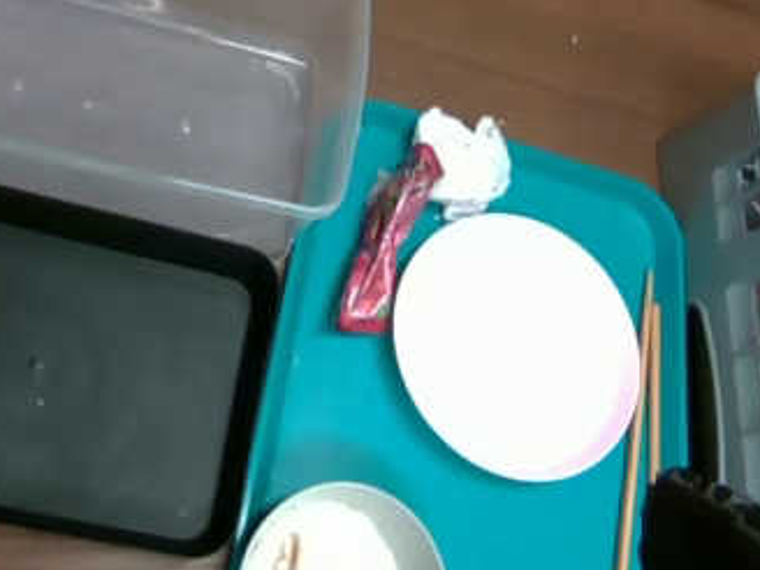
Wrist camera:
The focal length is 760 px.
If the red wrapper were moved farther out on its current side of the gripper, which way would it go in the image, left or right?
right
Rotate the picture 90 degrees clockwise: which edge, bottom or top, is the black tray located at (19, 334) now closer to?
top
